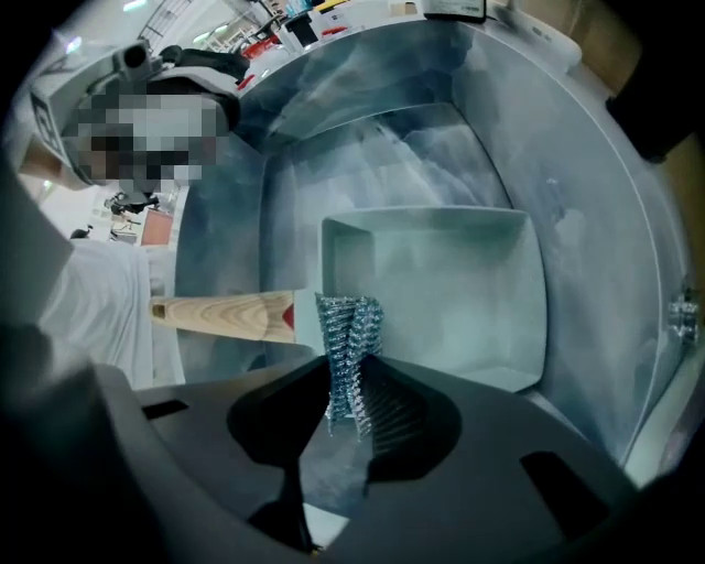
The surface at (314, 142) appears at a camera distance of 23cm.
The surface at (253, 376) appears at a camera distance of 6cm.
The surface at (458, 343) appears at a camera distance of 14cm.
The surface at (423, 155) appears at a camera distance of 17cm.
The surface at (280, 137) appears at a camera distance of 22cm.
